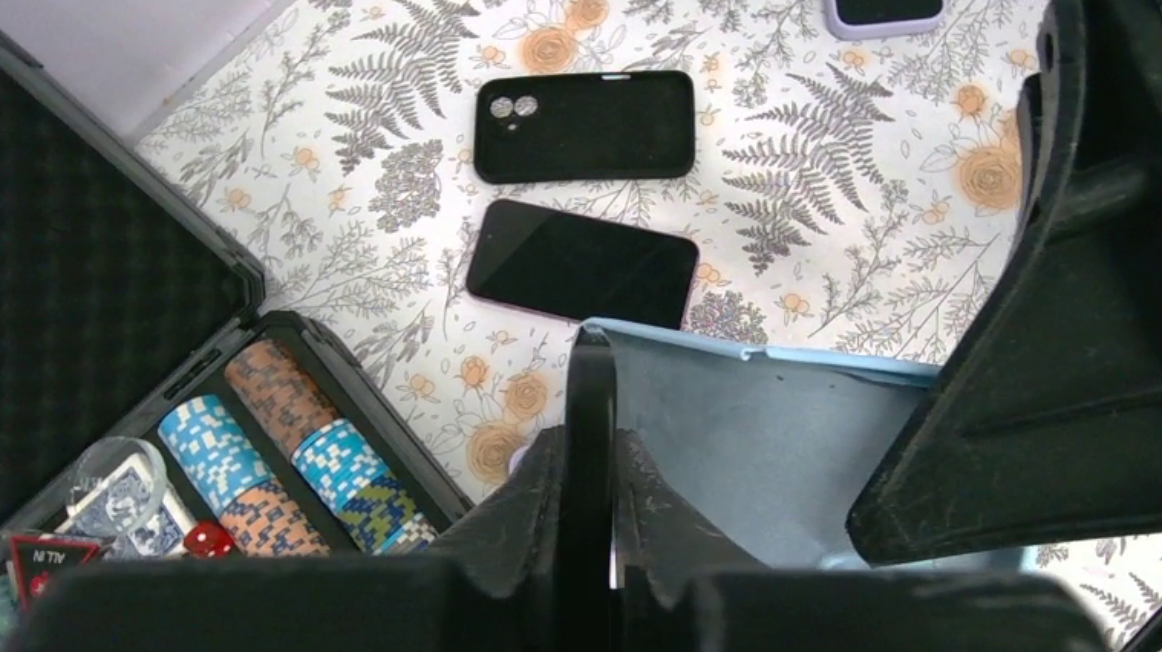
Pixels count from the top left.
Query: Could you tell me the width of the black phone at (562, 264)?
(1) 69 mm
(2) 15 mm
(3) 33 mm
Result: 1
Query: Please tell me how long the black phone at (562, 264) is.
(1) 146 mm
(2) 275 mm
Result: 1
Query: Depth reading at the black phone at (562, 264)?
(1) 2015 mm
(2) 936 mm
(3) 434 mm
Result: 3
